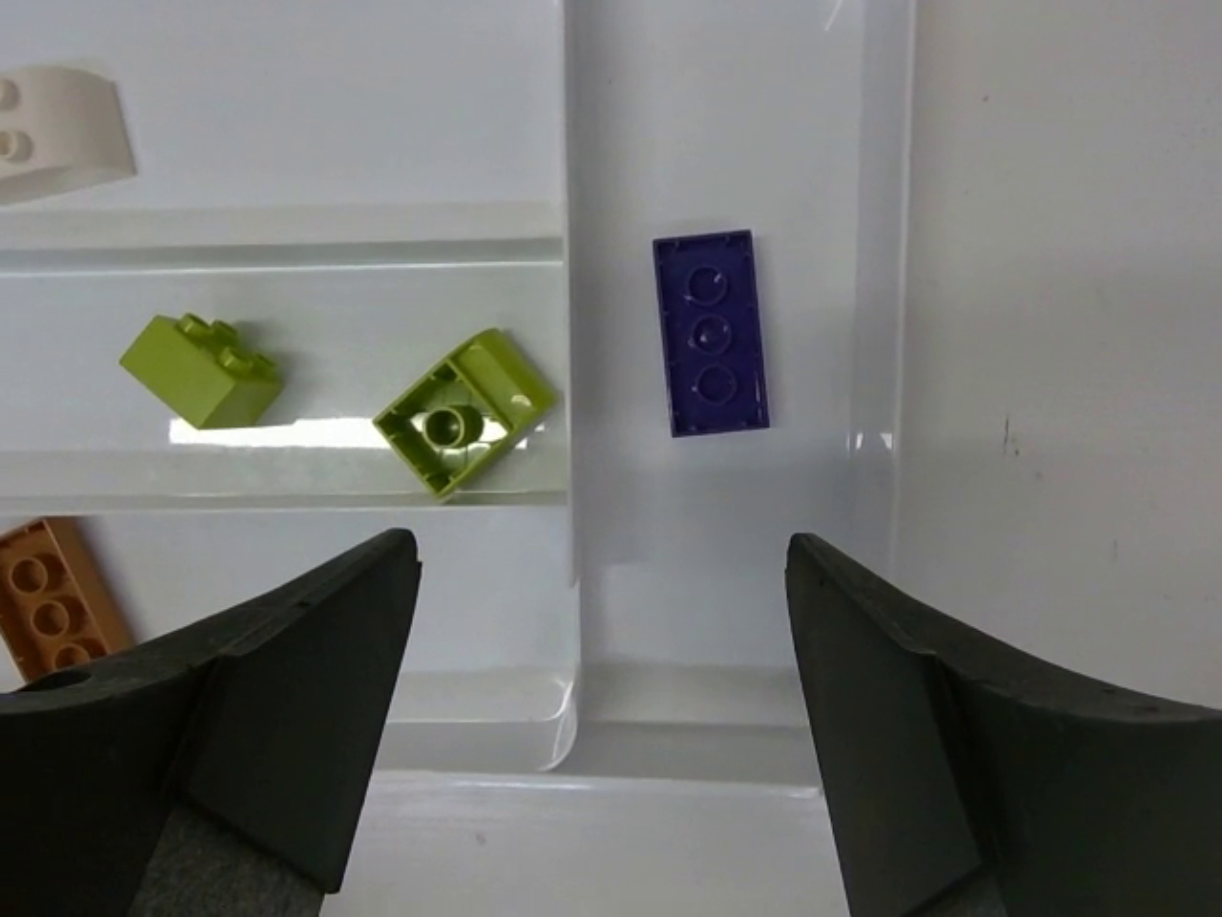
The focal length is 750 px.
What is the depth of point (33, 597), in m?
0.249
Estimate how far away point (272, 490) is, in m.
0.254
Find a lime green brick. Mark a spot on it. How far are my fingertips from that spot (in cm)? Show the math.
Where the fingertips would meet: pixel (598, 549), depth ~ 14.9 cm
Lime green brick: pixel (188, 362), depth ~ 22.1 cm
Forward = object depth - fingertip depth = 22.1 - 14.9 = 7.2 cm
Right of the fingertips ~ -12.5 cm
Down from the fingertips ~ -4.6 cm
Distance = sqrt(forward**2 + right**2 + down**2) = sqrt(7.2**2 + (-12.5)**2 + (-4.6)**2) = 15.1 cm
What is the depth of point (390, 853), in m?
0.265
